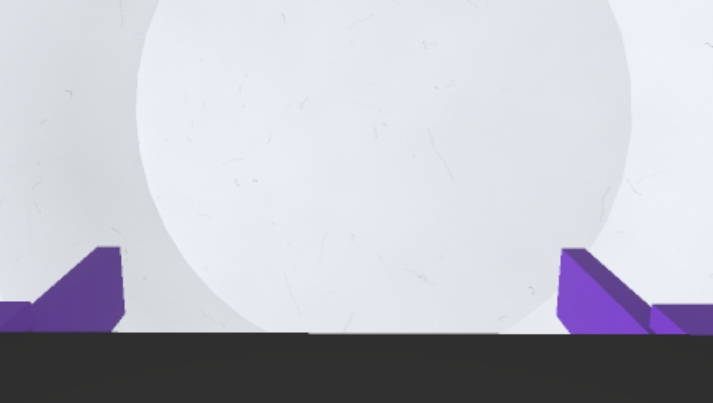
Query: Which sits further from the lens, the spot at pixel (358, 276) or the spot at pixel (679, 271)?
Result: spot at pixel (358, 276)
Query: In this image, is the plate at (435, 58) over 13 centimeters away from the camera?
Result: yes
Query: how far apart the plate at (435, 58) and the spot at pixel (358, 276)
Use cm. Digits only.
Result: 6.8
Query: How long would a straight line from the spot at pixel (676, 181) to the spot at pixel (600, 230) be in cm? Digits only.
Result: 2.3
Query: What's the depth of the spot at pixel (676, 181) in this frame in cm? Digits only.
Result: 17.5
